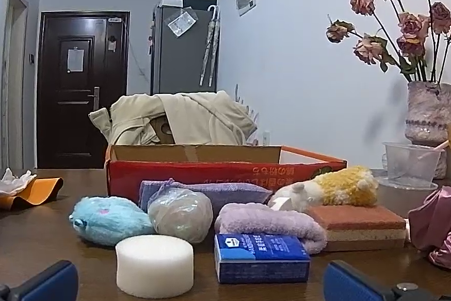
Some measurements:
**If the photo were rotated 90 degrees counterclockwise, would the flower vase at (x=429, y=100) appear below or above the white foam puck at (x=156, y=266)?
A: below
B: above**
B

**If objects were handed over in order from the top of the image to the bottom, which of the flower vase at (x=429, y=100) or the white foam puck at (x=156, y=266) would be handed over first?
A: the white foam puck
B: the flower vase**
B

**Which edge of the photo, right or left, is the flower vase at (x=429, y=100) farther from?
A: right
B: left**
B

